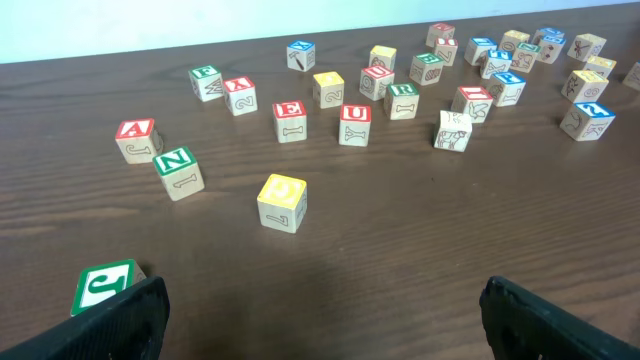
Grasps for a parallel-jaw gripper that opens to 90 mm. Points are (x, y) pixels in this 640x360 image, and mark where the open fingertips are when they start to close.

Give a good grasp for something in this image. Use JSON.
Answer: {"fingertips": [[329, 130], [378, 133]]}

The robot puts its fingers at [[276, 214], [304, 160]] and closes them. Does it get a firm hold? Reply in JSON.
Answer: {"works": false, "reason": "finger_hits_object"}

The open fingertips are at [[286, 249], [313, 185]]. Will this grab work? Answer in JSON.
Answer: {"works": true}

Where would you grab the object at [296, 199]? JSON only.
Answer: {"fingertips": [[254, 203], [316, 218]]}

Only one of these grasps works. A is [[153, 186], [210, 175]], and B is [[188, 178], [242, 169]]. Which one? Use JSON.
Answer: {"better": "A", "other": "finger_hits_object"}

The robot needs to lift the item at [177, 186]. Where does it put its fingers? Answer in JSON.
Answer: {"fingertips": [[150, 193], [210, 169]]}

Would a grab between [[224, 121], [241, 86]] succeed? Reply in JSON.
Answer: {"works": true}

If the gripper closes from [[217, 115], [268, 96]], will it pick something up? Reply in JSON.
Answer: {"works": true}

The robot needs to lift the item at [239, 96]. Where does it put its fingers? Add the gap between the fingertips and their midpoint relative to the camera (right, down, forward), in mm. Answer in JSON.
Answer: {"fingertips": [[218, 108], [262, 97]], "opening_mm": 53, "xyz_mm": [-95, -90, 378]}

